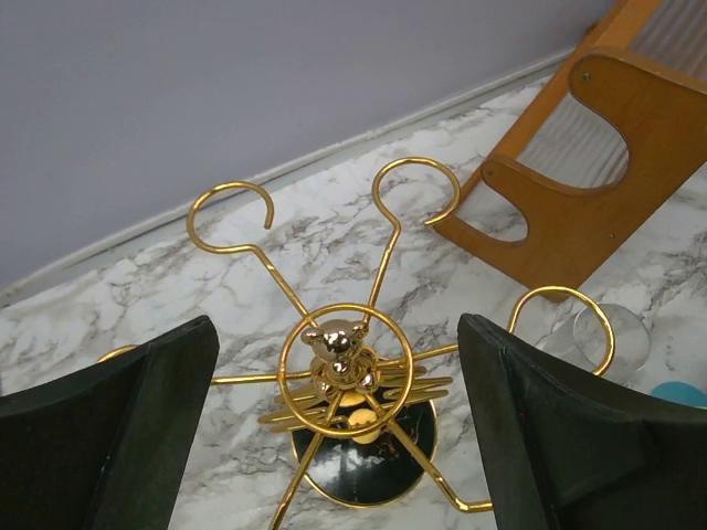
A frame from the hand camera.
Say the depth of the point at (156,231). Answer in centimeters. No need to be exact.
Roughly 61 cm.
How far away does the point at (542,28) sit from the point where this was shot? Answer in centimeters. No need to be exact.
Roughly 68 cm.
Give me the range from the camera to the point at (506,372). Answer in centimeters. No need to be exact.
Roughly 10 cm.
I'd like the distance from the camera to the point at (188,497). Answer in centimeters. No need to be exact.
Roughly 45 cm.
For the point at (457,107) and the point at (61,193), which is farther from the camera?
The point at (457,107).
